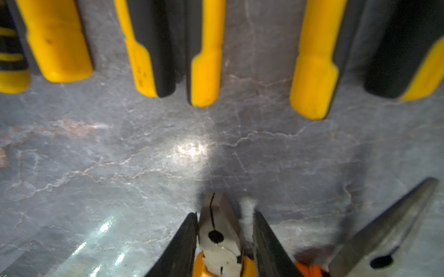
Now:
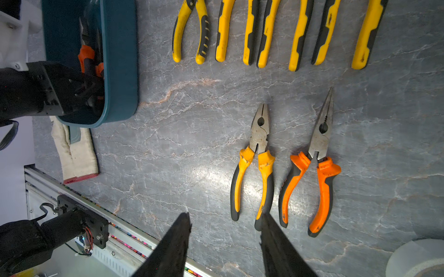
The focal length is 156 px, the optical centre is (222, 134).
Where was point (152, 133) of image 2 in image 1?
[20, 217]
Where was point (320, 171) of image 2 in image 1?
out of view
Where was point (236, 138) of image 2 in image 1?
hidden
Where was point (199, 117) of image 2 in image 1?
[95, 197]
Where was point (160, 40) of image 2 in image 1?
out of view
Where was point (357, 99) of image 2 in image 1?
out of view
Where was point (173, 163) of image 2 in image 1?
[86, 257]
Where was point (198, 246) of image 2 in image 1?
out of view
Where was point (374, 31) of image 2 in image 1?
out of view
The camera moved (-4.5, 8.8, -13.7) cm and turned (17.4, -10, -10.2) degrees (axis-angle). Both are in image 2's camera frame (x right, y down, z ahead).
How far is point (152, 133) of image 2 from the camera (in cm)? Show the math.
In image 1: (20, 217)
Lens distortion: small, but non-square pixels can throw off triangulation
Estimated depth: about 28.9 cm
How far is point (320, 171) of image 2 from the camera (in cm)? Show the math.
In image 1: out of view, so can't triangulate
Estimated depth: about 17.8 cm
